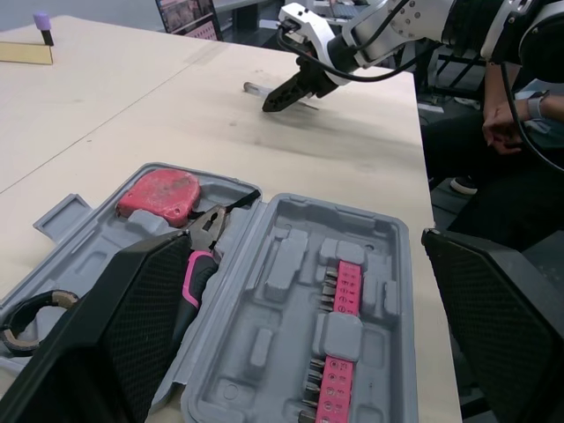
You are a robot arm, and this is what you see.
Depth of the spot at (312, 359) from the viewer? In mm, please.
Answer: 199 millimetres
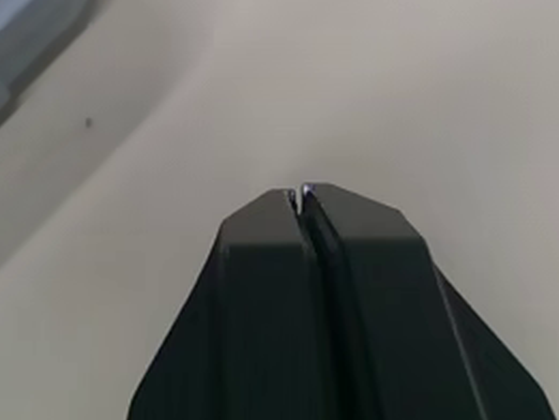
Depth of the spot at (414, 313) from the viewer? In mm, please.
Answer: 70 millimetres
